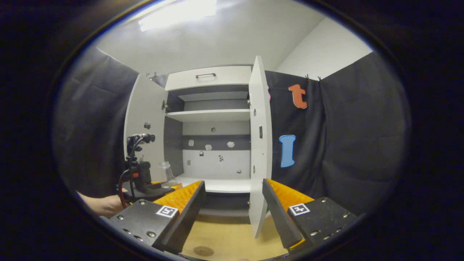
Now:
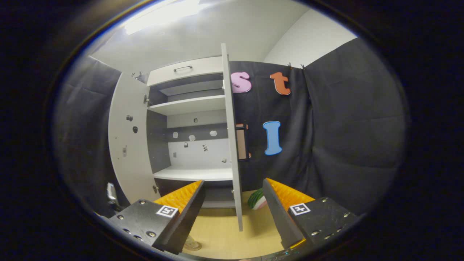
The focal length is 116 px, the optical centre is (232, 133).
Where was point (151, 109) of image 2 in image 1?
[169, 115]
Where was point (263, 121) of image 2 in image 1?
[279, 134]
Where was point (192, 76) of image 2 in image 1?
[216, 85]
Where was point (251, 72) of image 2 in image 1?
[271, 83]
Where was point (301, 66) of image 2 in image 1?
[318, 79]
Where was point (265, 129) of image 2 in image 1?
[281, 143]
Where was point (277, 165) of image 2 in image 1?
[288, 177]
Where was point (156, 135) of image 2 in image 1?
[171, 142]
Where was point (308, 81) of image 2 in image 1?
[324, 95]
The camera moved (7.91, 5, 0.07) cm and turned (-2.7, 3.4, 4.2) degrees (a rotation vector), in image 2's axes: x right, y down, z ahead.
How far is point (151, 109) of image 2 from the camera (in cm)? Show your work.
Match in image 1: (169, 115)
Lens distortion: too large to triangulate
Depth ≈ 55.2 cm
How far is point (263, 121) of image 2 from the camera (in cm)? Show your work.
Match in image 1: (279, 134)
Lens distortion: small
With the camera's turn undone = (279, 134) rotated by (2.7, -3.4, -4.2) degrees = (271, 125)
Parallax in x = 271 − 263 = 8 px, too small to triangulate
Depth ≈ 90.3 cm
